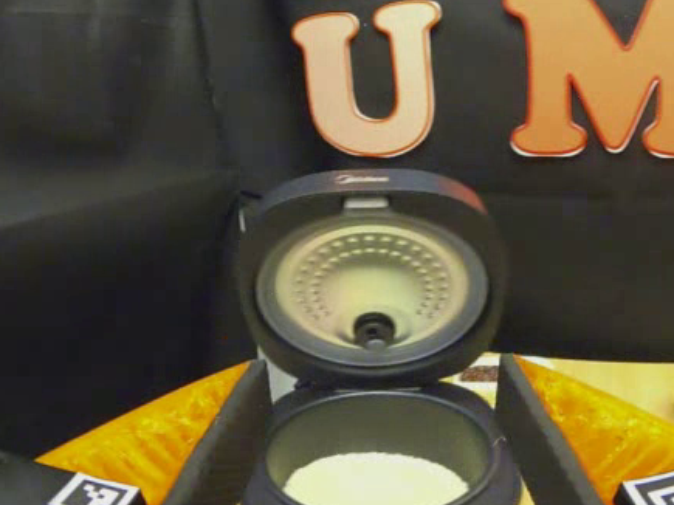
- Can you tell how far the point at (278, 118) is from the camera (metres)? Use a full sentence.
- Along the camera's viewing axis, the point at (278, 118) is 1.076 m out.
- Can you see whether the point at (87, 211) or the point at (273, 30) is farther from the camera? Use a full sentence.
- From the camera's viewpoint, the farther of the point at (87, 211) and the point at (273, 30) is the point at (273, 30).
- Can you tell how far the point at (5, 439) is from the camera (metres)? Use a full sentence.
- The point at (5, 439) has a depth from the camera of 0.669 m.
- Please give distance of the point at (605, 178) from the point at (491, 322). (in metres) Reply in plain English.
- Straight-line distance, the point at (605, 178) to the point at (491, 322): 0.422 m.
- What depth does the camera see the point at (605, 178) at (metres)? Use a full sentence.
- From the lens, the point at (605, 178) is about 0.698 m away.
